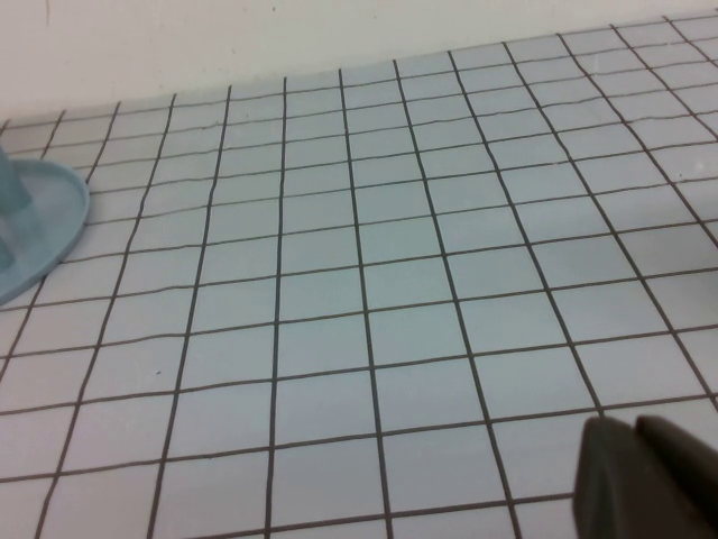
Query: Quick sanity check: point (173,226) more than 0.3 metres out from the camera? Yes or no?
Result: yes
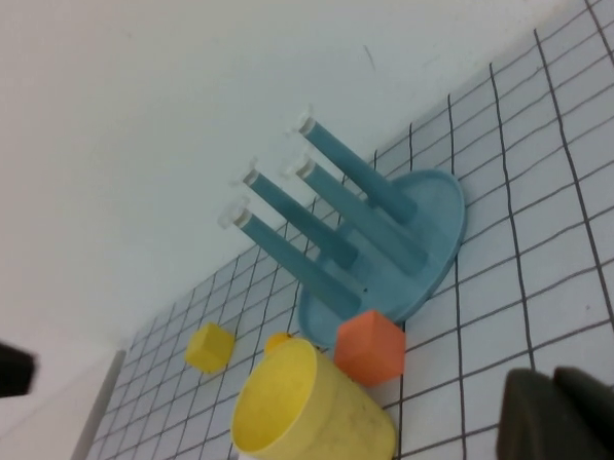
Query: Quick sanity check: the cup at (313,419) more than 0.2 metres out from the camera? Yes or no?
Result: yes
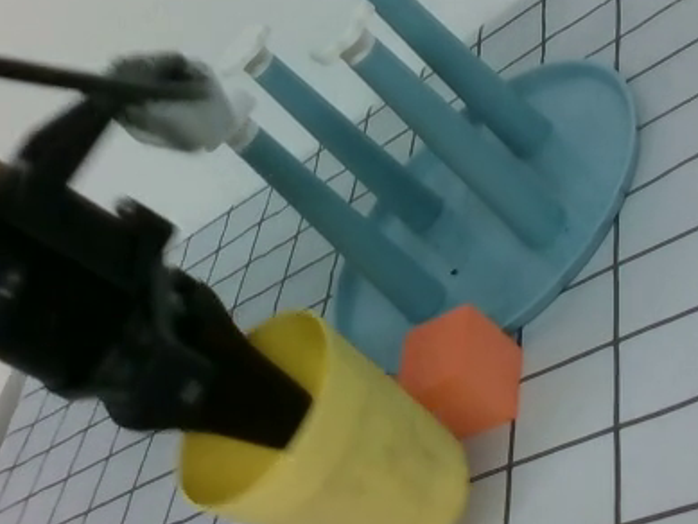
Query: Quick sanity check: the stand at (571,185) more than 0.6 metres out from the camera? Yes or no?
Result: no
